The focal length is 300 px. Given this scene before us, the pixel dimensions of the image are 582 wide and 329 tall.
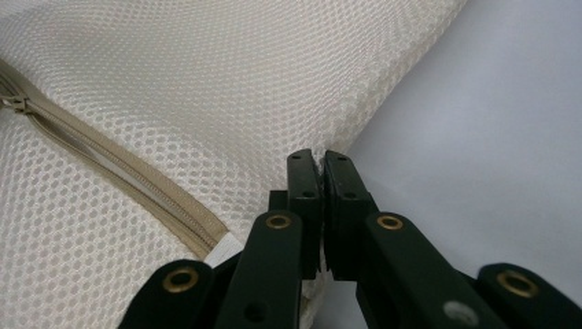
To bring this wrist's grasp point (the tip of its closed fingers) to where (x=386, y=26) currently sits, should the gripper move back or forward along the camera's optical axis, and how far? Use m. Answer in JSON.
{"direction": "forward", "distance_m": 0.029}

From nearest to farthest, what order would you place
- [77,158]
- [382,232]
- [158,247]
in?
[382,232]
[158,247]
[77,158]

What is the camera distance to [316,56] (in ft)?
0.482

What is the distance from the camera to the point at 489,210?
0.111 meters

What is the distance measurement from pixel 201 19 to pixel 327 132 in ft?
0.432

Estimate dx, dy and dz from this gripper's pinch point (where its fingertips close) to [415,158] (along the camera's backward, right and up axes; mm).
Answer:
(-13, 44, 9)

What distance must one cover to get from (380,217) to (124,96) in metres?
0.123

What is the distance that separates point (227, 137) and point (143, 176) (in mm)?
33

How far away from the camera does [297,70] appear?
0.473 ft

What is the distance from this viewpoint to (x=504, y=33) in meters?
0.149

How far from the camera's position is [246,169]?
0.103 meters

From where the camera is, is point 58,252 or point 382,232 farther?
point 58,252

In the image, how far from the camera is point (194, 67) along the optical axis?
0.156m

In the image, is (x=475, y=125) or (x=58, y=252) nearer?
(x=58, y=252)

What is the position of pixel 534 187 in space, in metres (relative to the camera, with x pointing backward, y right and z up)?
(-0.113, 0.093, -0.009)

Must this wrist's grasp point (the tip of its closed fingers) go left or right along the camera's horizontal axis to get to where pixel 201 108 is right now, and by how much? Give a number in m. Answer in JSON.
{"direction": "left", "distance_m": 0.048}

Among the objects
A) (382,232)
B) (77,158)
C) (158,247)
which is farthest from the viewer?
(77,158)

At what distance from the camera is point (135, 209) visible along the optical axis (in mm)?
103

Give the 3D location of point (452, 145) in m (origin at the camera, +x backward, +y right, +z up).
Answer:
(-0.126, 0.068, 0.008)

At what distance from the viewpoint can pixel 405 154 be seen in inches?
5.01

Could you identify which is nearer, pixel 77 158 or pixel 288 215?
pixel 288 215

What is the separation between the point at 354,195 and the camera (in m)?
0.072

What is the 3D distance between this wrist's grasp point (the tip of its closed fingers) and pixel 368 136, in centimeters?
3.8

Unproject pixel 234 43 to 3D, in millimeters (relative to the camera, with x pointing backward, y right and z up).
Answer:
(-165, -31, 67)

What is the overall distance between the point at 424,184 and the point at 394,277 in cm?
7.8

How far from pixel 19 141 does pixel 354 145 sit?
0.143 metres

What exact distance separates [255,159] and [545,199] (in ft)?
0.355
